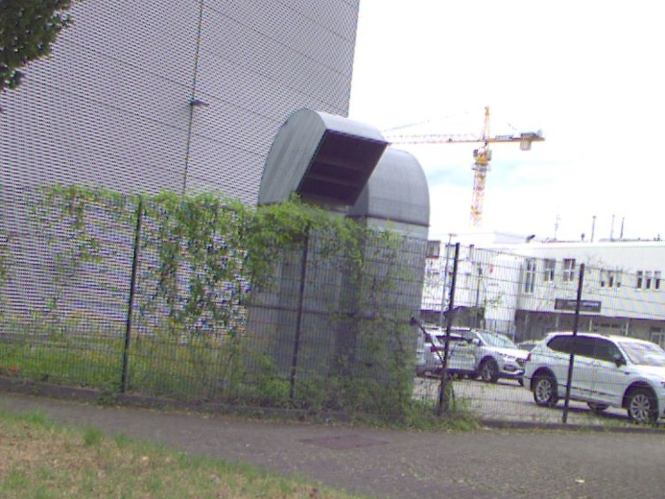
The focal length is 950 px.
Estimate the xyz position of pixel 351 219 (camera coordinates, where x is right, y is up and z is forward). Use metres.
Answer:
(0.32, 0.45, 15.19)

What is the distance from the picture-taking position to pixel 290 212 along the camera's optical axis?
12.9 m

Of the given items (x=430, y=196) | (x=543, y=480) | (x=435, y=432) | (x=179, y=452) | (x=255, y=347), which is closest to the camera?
(x=179, y=452)

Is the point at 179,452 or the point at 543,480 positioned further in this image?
the point at 543,480

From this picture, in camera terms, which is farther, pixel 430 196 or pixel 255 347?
pixel 430 196

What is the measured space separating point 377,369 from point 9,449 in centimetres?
663

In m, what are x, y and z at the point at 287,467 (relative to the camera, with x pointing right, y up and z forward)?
(-0.45, -2.10, 9.35)

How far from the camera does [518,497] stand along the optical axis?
8972 mm

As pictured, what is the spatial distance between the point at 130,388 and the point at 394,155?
5.80m

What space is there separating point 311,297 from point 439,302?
1.92 meters

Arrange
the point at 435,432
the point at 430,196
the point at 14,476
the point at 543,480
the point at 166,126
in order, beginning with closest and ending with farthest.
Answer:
the point at 14,476, the point at 543,480, the point at 435,432, the point at 430,196, the point at 166,126

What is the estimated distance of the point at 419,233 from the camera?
601 inches

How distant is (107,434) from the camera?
10.3 meters

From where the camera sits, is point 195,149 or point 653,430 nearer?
point 653,430

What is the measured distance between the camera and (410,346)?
45.3 feet

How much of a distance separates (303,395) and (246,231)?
2.54 m

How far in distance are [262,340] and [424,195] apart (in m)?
4.12

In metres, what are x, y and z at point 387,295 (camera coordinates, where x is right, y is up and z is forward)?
(0.80, -0.63, 13.60)

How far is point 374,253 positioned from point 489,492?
17.2 ft

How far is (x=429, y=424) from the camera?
13658 millimetres

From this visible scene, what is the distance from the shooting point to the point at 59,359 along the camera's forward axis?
45.5 feet

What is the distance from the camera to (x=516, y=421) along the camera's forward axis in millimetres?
15742

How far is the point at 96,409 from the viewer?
1237 cm
